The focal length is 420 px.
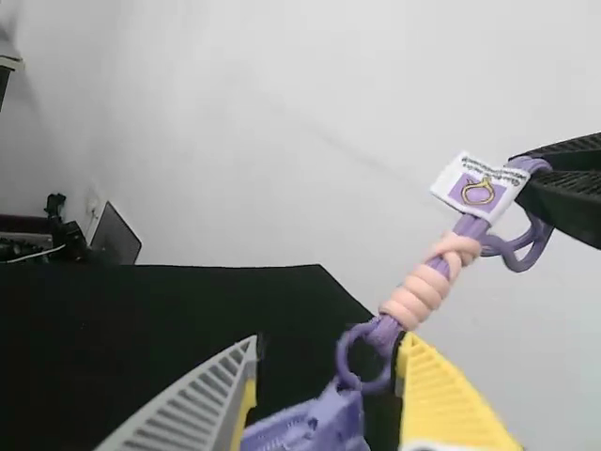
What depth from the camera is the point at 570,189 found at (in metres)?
0.156

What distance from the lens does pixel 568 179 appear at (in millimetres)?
162

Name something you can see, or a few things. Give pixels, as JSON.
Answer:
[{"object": "purple zipper ring", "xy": [362, 357]}, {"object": "pouch", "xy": [300, 432]}]

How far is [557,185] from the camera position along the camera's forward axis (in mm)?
163
